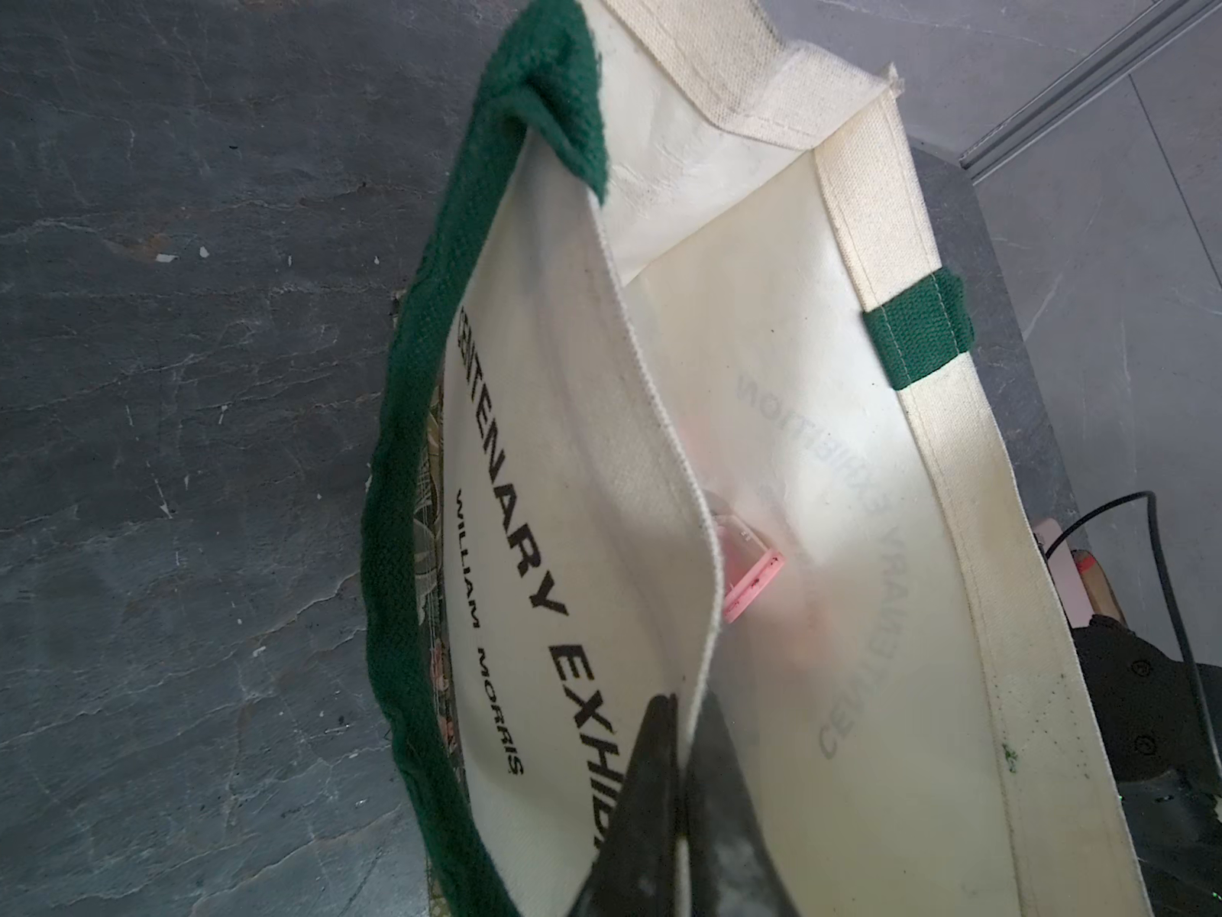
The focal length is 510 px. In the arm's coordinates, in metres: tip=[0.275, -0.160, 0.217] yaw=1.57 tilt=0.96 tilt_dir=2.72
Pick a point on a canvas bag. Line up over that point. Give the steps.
Canvas bag: pixel (683, 316)
Going straight down, the gripper lands at: (480, 688)
Error right in the image ~ 0.051 m
Error up in the image ~ 0.156 m
Image right, in the arm's axes = (cos(yaw), sin(yaw)) = (cos(1.57), sin(1.57)) = (0.001, 1.000)
Image up, in the arm's axes = (-sin(yaw), cos(yaw)) = (-1.000, 0.001)
Move = error right * image right + error up * image up = 0.051 * (0.001, 1.000) + 0.156 * (-1.000, 0.001) = (-0.156, 0.051) m
Target = tip + move = (0.275, -0.160) + (-0.156, 0.051) = (0.119, -0.109) m
Distance to move = sqrt((-0.156)**2 + 0.051**2) = 0.164 m
Already lined up (within 0.02 m)? 0.164 >= 0.02, so no
